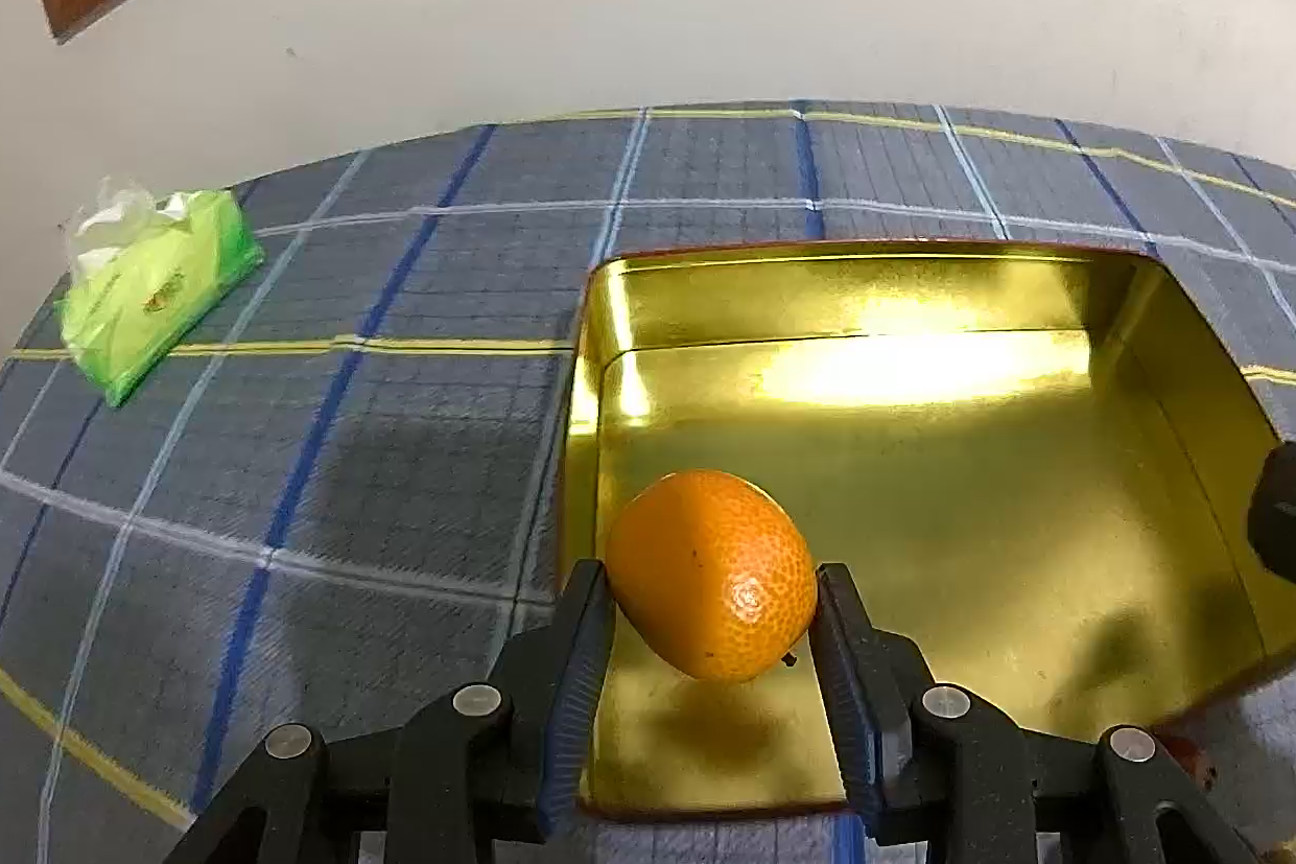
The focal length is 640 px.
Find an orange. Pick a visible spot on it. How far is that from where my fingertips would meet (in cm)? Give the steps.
Where the fingertips would meet: pixel (708, 579), depth ~ 13.1 cm
Orange: pixel (707, 564), depth ~ 10.1 cm
Forward = object depth - fingertip depth = 10.1 - 13.1 = -3.0 cm
Right of the fingertips ~ 0.0 cm
Down from the fingertips ~ -1.0 cm
Straight-line distance = sqrt(forward**2 + right**2 + down**2) = sqrt((-3.0)**2 + 0.0**2 + (-1.0)**2) = 3.2 cm
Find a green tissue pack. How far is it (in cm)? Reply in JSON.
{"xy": [180, 272], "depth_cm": 26.7}
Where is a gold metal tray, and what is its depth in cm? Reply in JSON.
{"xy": [1027, 446], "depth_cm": 22.4}
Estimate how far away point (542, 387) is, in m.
0.25
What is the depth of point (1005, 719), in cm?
7.1
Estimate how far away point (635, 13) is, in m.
0.47
